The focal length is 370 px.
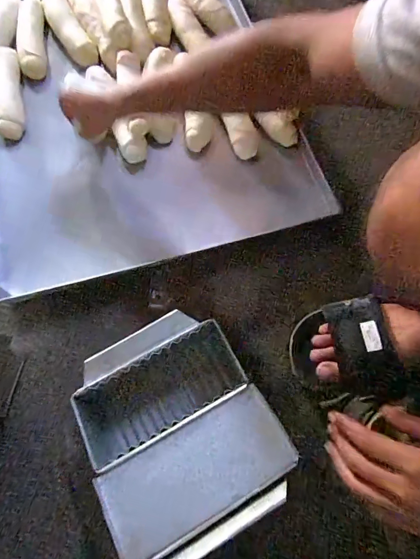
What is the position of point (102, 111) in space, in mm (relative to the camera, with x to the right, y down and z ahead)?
(-151, -238, 493)

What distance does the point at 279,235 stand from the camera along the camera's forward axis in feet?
1.860

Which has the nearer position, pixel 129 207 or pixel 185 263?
pixel 185 263

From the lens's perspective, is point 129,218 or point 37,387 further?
point 129,218

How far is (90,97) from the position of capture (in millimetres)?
481

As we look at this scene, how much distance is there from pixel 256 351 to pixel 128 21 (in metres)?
0.629

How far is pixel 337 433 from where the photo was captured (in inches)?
15.94

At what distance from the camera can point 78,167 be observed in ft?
1.894

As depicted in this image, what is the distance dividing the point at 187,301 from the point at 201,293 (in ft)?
0.080

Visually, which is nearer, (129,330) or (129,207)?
(129,330)

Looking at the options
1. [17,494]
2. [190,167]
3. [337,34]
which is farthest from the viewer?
[190,167]

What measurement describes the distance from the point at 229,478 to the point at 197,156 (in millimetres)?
482

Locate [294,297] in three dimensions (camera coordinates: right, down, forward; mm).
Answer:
(123, 24, 555)

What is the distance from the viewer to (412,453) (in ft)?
1.155

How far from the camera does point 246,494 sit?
0.417 meters

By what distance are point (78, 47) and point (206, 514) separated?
0.764m

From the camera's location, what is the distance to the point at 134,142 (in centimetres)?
60.2

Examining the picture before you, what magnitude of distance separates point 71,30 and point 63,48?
40 mm

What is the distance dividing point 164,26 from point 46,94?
26.7cm

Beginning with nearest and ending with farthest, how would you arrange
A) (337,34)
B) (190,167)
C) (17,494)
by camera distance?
(337,34) < (17,494) < (190,167)

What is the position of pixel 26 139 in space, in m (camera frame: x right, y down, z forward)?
(-0.331, -0.252, 0.626)

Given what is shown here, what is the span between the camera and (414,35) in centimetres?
21.9

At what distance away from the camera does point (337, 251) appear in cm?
55.8
